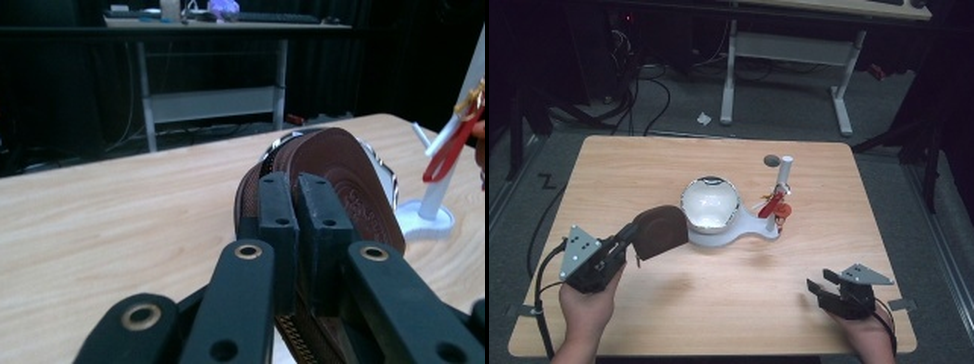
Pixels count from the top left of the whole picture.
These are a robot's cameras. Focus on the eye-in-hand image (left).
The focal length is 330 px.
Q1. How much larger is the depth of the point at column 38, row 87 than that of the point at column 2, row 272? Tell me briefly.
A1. 1.22 metres behind.

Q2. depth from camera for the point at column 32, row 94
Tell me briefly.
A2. Roughly 1.57 metres.

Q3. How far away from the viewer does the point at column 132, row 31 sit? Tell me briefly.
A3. Close to 1.11 metres.

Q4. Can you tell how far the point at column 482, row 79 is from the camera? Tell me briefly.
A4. Looks like 0.28 metres.

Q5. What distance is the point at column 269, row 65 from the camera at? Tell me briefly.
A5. Roughly 1.85 metres from the viewpoint.

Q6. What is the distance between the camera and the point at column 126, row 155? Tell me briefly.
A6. It's roughly 1.92 metres from the lens.

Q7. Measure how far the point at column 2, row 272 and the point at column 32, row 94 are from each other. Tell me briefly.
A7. Straight line: 1.54 metres.

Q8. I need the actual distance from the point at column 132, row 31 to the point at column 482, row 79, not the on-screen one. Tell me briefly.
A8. Roughly 1.09 metres in a straight line.

